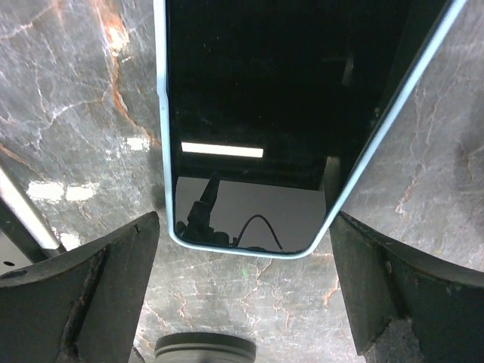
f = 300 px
> Is the phone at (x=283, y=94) sitting left or right of the fingertips?
right
